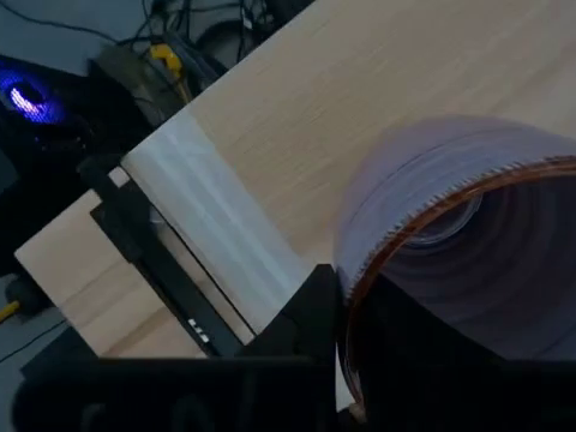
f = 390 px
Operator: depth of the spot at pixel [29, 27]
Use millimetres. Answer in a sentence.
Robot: The spot at pixel [29, 27] has a depth from the camera of 1222 millimeters.
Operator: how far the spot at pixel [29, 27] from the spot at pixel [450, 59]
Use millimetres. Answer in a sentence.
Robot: The 3D distance between the spot at pixel [29, 27] and the spot at pixel [450, 59] comes to 1432 millimeters.
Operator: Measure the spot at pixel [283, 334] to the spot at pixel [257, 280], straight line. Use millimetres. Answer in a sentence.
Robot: The actual distance between the spot at pixel [283, 334] and the spot at pixel [257, 280] is close to 160 millimeters.
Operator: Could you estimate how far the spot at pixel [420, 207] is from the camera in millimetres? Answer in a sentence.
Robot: From the lens, the spot at pixel [420, 207] is about 81 millimeters away.
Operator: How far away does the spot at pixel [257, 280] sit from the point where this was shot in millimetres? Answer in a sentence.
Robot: Measured from the camera, the spot at pixel [257, 280] is 225 millimeters away.
